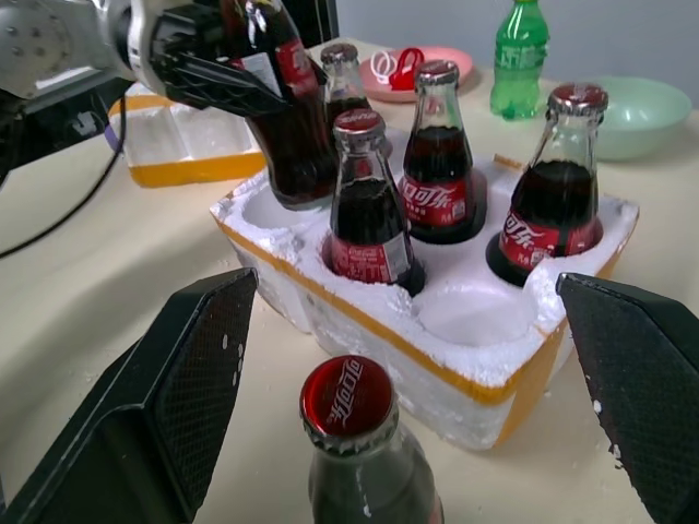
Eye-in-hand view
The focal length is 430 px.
The spot at (84, 378) has a depth from the camera of 353 mm.
The spot at (434, 411) sits 253 mm from the camera.
The direct distance between the spot at (650, 455) and the spot at (40, 330) works out to 470 mm.
